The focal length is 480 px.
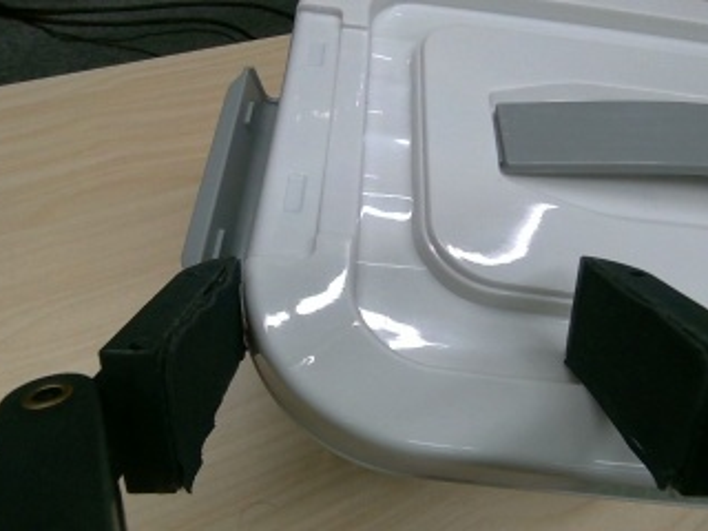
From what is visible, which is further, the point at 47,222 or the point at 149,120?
the point at 149,120

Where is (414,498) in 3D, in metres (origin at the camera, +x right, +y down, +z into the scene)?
(0.026, 0.099, 0.202)

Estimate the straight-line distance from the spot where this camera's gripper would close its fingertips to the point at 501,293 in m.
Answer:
0.022

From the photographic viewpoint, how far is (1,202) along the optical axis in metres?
0.258

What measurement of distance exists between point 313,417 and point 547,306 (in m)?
0.057

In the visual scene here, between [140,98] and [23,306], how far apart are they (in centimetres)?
15.1

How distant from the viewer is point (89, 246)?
9.82 inches

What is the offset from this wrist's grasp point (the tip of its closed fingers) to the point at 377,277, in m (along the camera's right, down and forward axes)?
(-0.007, -0.005, 0.001)

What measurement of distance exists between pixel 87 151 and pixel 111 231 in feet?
0.204

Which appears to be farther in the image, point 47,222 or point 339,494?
point 47,222

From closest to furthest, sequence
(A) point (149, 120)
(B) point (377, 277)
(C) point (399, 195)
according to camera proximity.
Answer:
(B) point (377, 277), (C) point (399, 195), (A) point (149, 120)

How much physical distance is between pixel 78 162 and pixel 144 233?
0.066 metres

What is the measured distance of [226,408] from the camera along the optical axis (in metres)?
0.214

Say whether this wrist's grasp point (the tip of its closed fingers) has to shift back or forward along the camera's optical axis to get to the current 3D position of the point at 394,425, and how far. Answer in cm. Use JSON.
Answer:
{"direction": "back", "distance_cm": 3.0}

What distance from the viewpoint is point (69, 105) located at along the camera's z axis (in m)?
0.300

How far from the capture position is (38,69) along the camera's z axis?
46.95 inches

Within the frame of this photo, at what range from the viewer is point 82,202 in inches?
10.36

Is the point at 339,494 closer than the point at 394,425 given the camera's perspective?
No

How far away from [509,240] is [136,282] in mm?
192

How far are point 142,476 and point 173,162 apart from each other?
0.805 ft

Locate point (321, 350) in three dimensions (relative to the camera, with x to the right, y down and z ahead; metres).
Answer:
(-0.006, 0.016, 0.090)

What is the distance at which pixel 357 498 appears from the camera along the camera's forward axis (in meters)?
0.200

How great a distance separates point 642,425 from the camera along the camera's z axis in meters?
0.075

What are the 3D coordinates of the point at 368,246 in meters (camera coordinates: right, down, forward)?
(0.004, -0.005, 0.121)

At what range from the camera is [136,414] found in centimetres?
6.7

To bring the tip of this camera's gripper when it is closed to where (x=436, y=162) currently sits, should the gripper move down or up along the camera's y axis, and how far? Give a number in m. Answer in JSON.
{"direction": "up", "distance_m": 0.038}

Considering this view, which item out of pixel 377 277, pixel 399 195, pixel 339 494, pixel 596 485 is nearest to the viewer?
pixel 596 485
